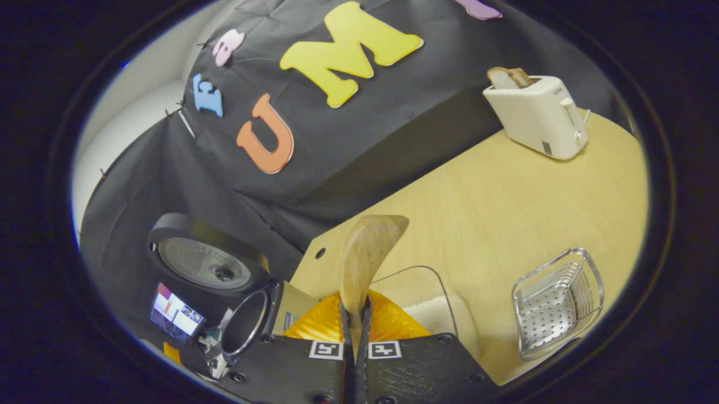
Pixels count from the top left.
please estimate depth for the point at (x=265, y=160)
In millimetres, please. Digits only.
762

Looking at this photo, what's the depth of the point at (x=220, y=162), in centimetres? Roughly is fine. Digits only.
86

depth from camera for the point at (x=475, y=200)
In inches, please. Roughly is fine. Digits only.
15

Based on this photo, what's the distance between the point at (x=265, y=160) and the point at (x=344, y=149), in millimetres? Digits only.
382

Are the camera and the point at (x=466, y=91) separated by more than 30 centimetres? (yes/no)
yes

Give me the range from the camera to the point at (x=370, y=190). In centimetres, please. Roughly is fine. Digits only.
71

